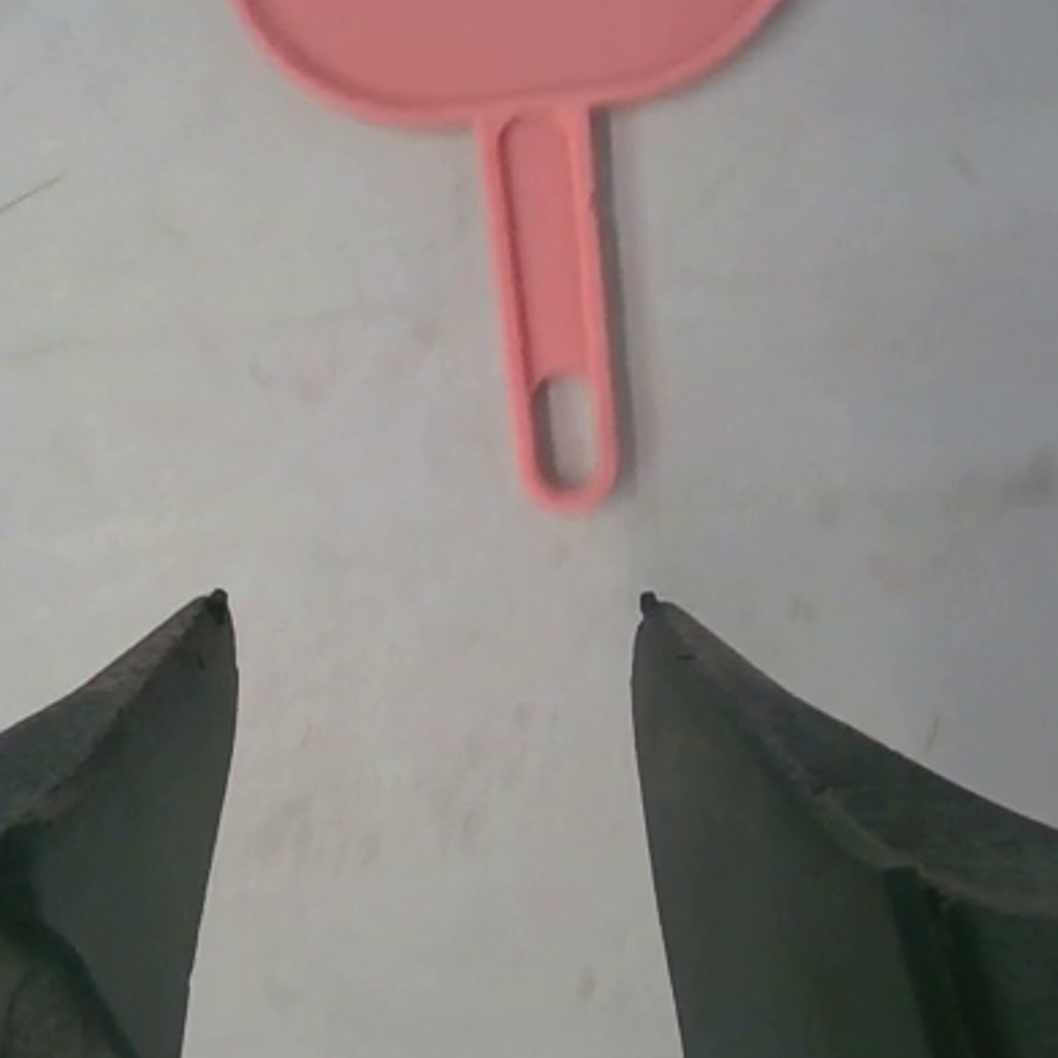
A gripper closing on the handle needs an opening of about 2.1 cm.
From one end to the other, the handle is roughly 8.2 cm.
